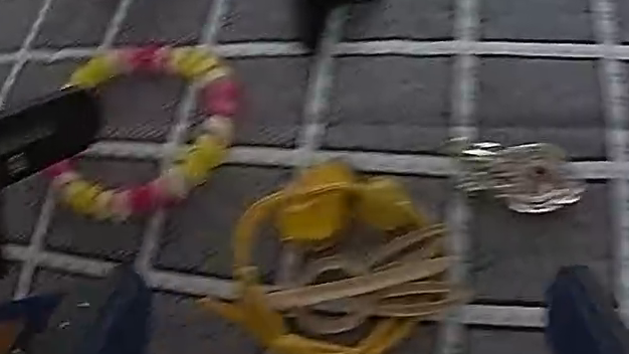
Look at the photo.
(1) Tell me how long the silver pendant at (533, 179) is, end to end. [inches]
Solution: 1.3 inches.
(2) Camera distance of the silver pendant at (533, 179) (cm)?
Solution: 15.4 centimetres.
